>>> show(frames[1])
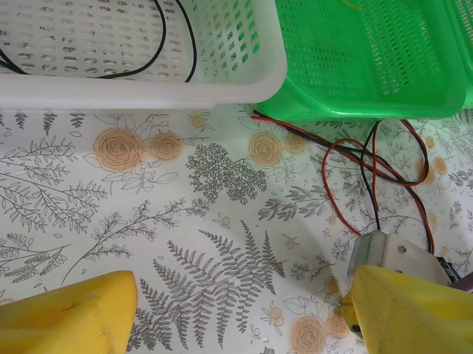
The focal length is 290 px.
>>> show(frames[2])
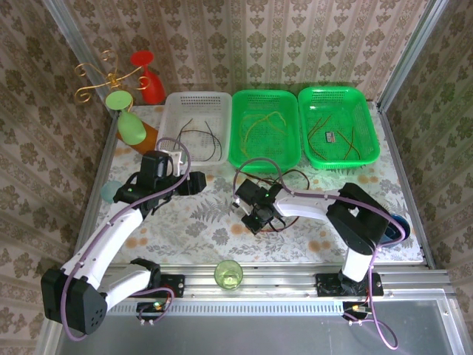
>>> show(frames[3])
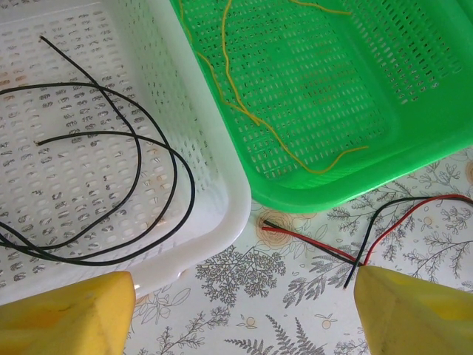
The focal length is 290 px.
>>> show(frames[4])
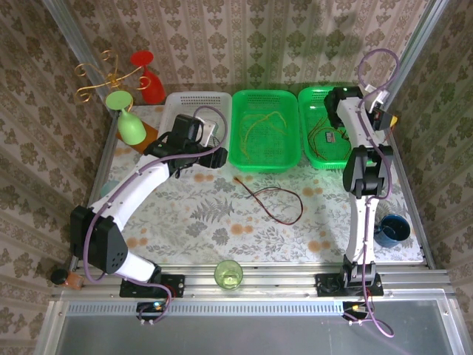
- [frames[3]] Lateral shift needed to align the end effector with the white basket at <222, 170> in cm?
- Left 1.4 cm.
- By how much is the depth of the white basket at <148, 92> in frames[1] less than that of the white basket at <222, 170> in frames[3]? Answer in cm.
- 3.2 cm.
